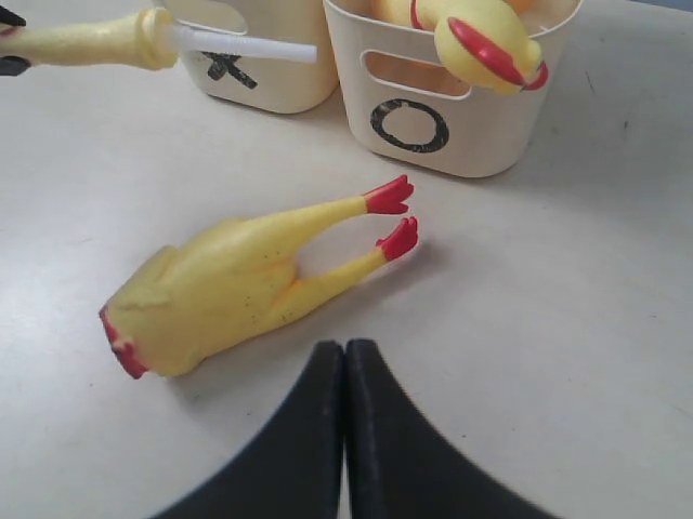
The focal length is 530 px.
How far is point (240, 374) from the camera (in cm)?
37.2
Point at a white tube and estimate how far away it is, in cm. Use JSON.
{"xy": [184, 38], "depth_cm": 28.3}
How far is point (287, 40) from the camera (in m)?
0.43
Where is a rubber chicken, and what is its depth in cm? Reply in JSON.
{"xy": [203, 296], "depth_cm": 34.4}
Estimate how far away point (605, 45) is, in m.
0.52
